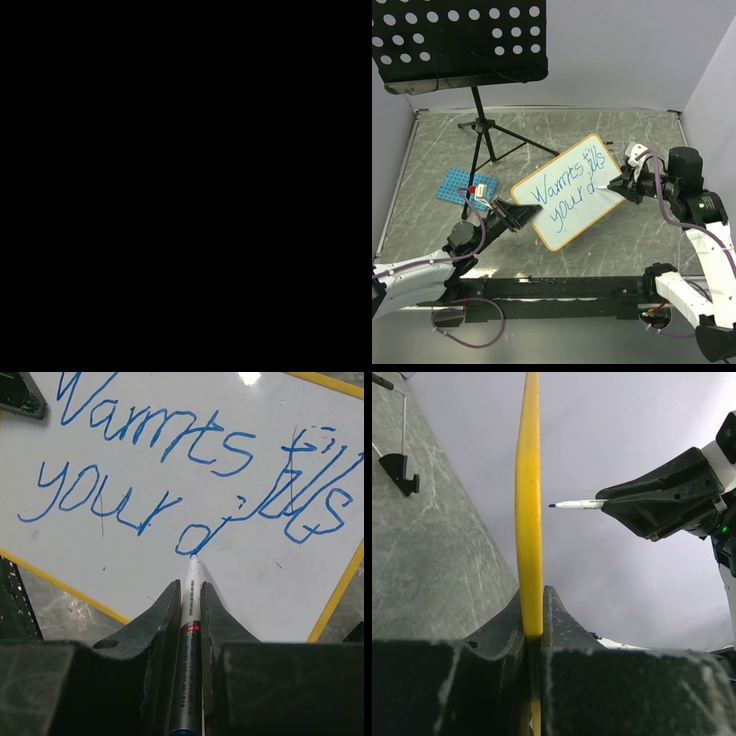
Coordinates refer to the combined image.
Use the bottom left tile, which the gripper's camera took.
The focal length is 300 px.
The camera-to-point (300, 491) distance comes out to 7.6 in.
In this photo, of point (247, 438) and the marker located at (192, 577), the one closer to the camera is the marker located at (192, 577).
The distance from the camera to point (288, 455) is 7.6 in.
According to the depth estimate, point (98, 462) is 9.2 in from the camera.
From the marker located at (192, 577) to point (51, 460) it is 6.4 in.
